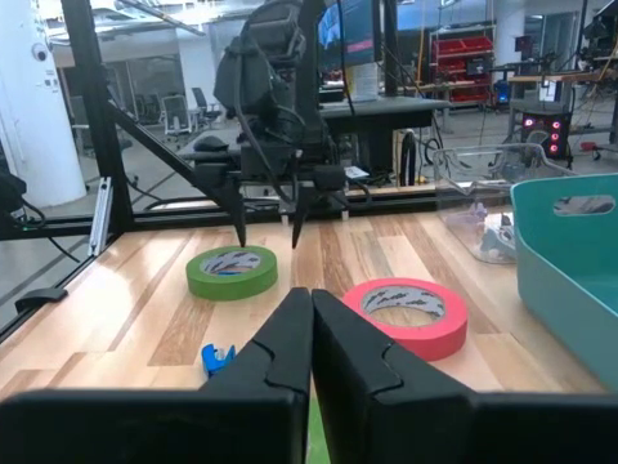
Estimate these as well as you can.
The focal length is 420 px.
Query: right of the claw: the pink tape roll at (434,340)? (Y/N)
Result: Y
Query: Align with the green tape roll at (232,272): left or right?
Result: left
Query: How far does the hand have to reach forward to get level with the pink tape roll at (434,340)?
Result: 20.9 cm
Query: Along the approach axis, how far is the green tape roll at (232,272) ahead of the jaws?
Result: 37.8 cm
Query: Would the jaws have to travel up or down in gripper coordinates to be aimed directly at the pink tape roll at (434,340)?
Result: down
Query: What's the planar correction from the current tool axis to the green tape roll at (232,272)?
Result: left 6.1 cm, then down 17.5 cm
